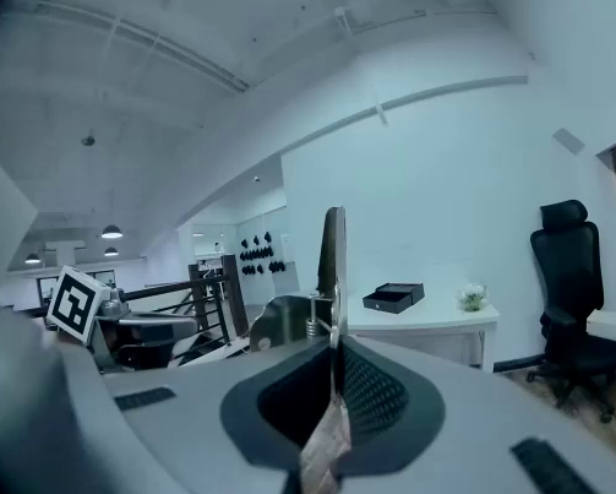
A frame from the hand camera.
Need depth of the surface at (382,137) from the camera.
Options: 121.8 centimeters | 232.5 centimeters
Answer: 121.8 centimeters
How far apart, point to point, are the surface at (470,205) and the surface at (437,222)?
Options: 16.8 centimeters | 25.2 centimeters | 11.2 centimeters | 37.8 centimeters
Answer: 25.2 centimeters
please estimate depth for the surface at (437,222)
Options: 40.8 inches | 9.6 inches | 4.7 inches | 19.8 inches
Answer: 40.8 inches
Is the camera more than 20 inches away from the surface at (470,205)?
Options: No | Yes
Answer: Yes
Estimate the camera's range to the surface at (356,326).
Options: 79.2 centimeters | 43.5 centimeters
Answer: 79.2 centimeters
